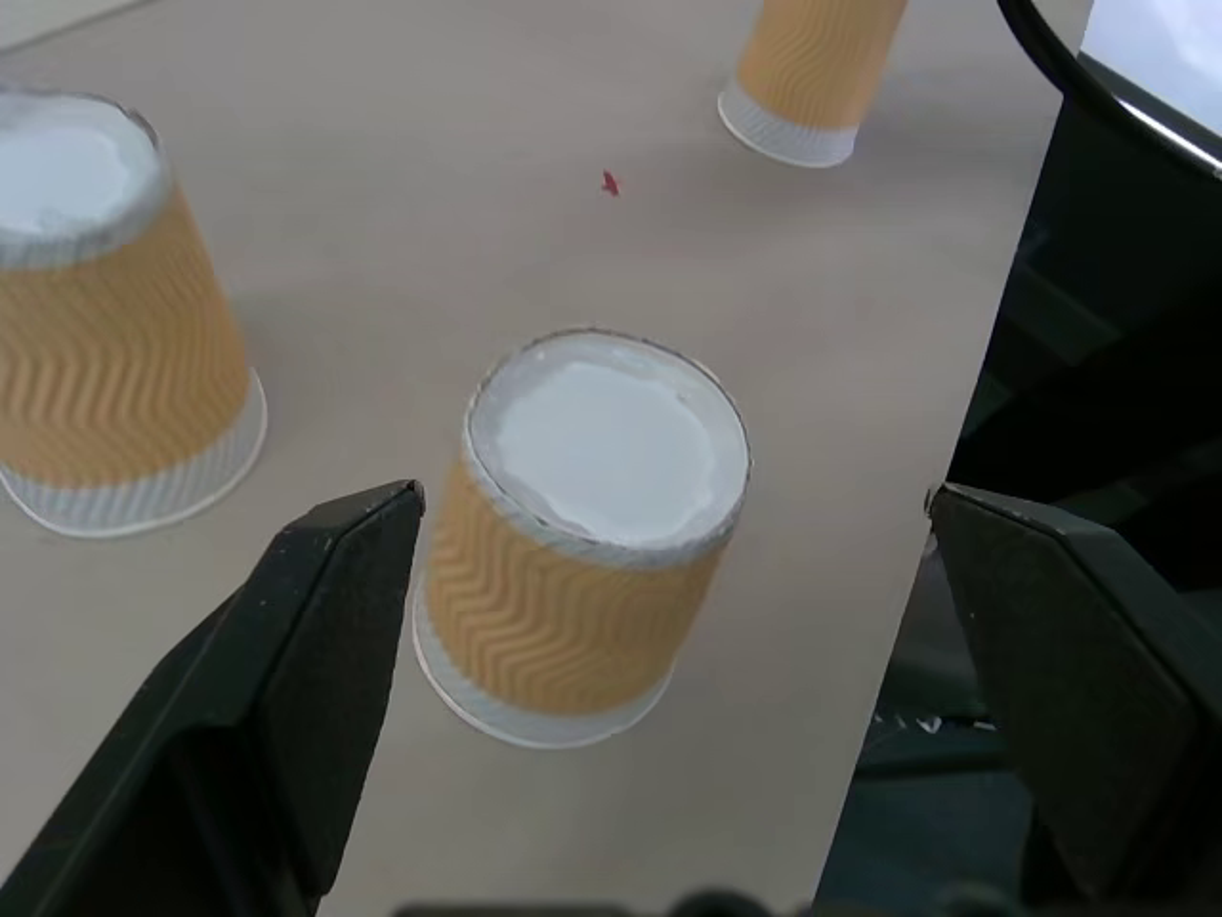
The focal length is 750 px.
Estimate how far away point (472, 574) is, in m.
0.15
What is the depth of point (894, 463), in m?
0.26
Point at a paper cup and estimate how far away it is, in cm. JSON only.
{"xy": [592, 501], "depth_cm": 12.9}
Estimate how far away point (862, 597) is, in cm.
22.3
